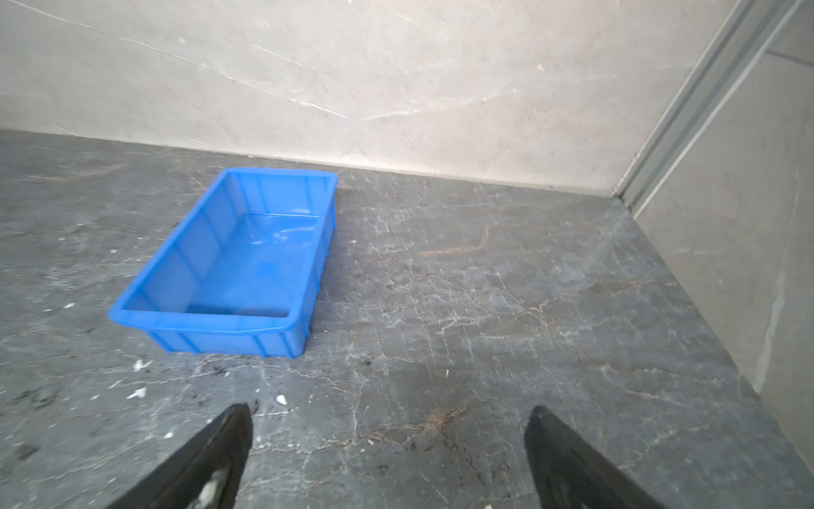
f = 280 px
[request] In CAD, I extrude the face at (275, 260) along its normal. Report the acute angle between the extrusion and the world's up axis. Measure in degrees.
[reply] ~2°
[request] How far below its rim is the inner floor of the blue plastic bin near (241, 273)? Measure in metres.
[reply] ~0.058 m
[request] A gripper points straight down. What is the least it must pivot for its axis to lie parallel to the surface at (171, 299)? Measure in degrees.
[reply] ~3°
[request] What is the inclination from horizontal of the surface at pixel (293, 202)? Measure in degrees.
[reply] ~87°
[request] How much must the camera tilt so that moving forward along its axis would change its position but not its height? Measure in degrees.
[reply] ~45°
